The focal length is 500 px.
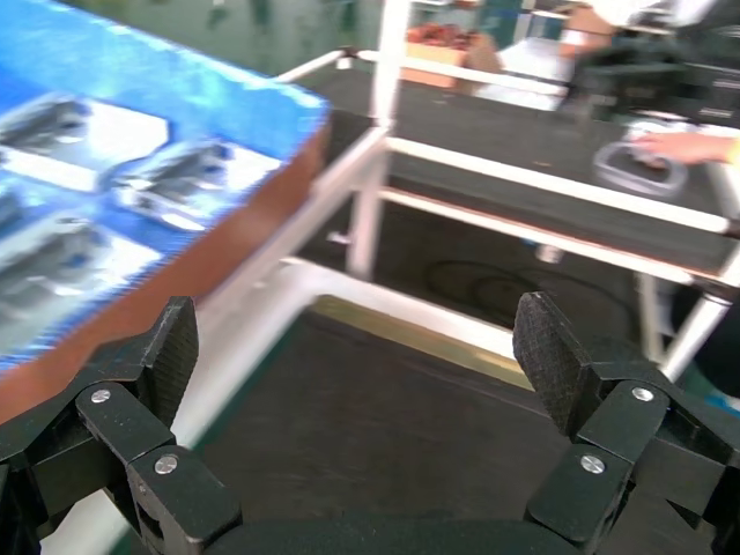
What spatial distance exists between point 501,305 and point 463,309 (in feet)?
0.366

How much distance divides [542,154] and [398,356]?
2.557ft

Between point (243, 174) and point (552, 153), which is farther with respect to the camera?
point (552, 153)

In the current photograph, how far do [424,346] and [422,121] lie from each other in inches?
29.47

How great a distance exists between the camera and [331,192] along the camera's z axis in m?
0.519

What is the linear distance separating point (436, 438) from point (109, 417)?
0.469 meters

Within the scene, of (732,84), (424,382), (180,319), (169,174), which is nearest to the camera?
(180,319)

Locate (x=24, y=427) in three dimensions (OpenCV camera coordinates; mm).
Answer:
(-67, 29, 92)

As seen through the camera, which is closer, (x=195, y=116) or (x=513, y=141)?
(x=195, y=116)

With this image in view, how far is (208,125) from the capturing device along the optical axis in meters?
0.457

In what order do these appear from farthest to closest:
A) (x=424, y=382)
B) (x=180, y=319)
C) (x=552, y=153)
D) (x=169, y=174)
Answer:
(x=552, y=153), (x=424, y=382), (x=169, y=174), (x=180, y=319)

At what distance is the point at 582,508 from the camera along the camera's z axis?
2.99 inches

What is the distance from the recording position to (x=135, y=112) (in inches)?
18.91

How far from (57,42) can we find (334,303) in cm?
42.5

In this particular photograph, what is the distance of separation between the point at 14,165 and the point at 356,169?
342mm

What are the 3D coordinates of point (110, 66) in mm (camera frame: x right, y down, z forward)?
(-253, -206, 469)

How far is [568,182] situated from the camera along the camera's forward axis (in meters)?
1.061

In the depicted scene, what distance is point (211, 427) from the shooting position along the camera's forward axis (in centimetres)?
49.7

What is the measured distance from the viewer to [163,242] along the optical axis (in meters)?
0.352

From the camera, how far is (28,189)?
371mm

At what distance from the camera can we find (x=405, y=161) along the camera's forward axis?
1.122 m

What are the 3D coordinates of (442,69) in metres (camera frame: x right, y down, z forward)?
(0.222, -0.649, 1.602)

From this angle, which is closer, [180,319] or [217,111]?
[180,319]
